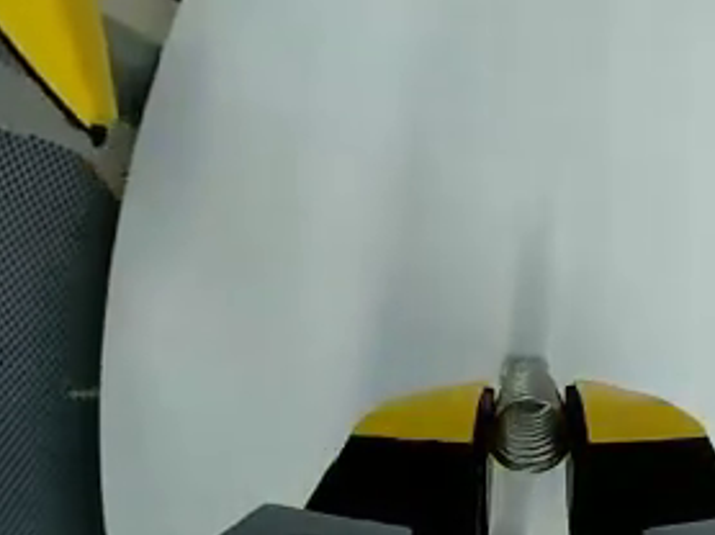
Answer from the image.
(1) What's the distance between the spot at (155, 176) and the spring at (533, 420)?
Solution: ~20.1 cm
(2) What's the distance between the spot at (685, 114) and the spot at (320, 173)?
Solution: ~15.2 cm
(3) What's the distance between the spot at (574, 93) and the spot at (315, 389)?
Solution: ~15.7 cm
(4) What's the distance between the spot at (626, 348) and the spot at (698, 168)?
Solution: ~7.8 cm
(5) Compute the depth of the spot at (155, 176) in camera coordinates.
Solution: Around 24.4 cm.
